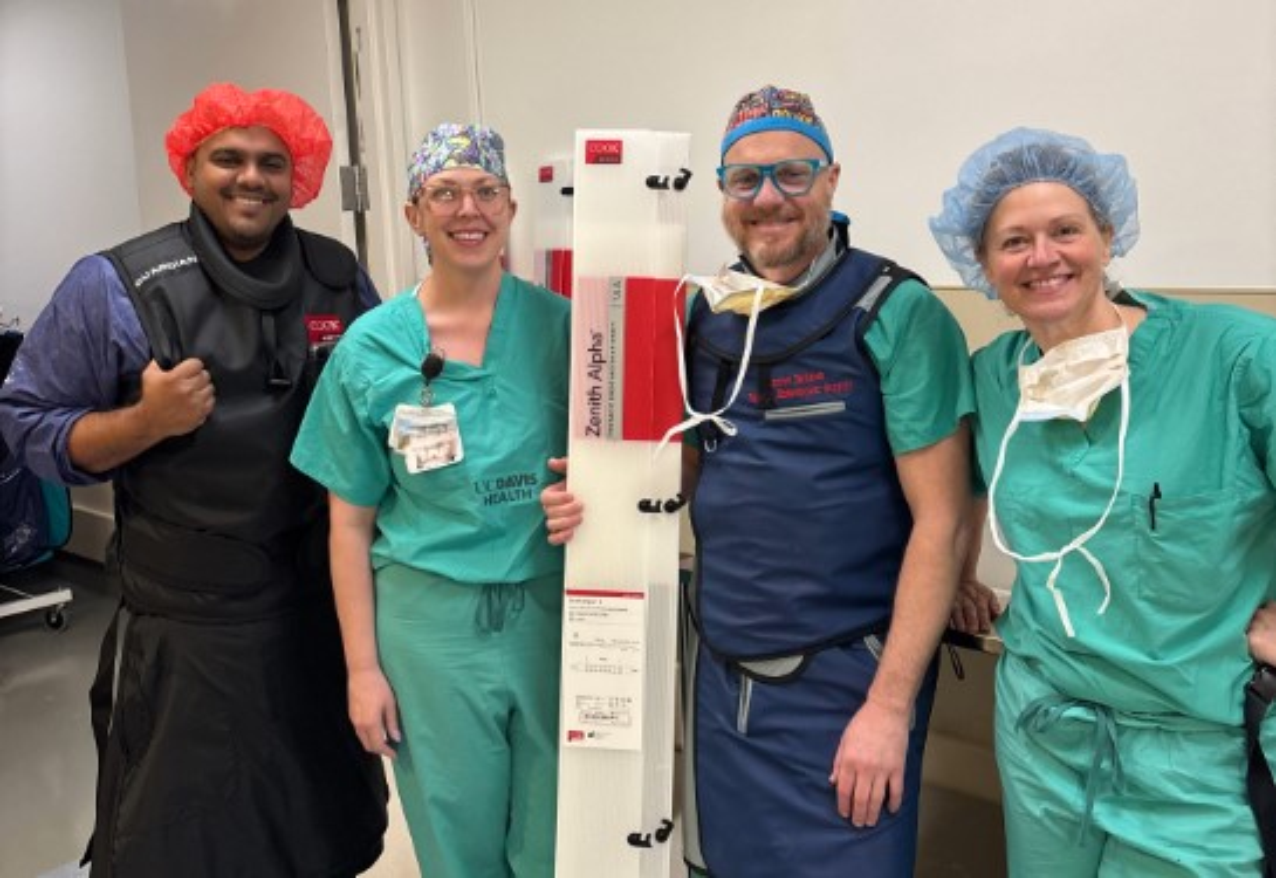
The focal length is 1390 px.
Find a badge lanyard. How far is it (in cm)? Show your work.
Pixel: (427, 424)
Edge pixels: (424, 471), (431, 352)
Apparent size = sqrt((431 - 424)^2 + (471 - 352)^2) = 119 px
Physical size: about 16.2 cm
Distance from the camera = focal length * physical size / apparent size = 1390 * 16.2 / 119 = 189.2 cm
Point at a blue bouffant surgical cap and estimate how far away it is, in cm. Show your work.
Pixel: (1026, 169)
Edge pixels: (930, 221), (1127, 169)
Apparent size = sqrt((1127 - 930)^2 + (221 - 169)^2) = 204 px
Physical size: about 24.2 cm
Distance from the camera = focal length * physical size / apparent size = 1390 * 24.2 / 204 = 164.9 cm
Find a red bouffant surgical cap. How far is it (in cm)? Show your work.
Pixel: (254, 115)
Edge pixels: (179, 118), (331, 148)
Apparent size = sqrt((331 - 179)^2 + (148 - 118)^2) = 155 px
Physical size: about 23.2 cm
Distance from the camera = focal length * physical size / apparent size = 1390 * 23.2 / 155 = 208.1 cm
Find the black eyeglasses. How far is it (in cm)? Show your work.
Pixel: (769, 172)
Edge pixels: (719, 183), (827, 165)
Apparent size = sqrt((827 - 719)^2 + (183 - 165)^2) = 109 px
Physical size: about 14.1 cm
Distance from the camera = focal length * physical size / apparent size = 1390 * 14.1 / 109 = 179.8 cm
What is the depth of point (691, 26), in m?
2.80
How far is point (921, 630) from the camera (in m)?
1.75
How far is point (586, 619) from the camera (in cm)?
192.3
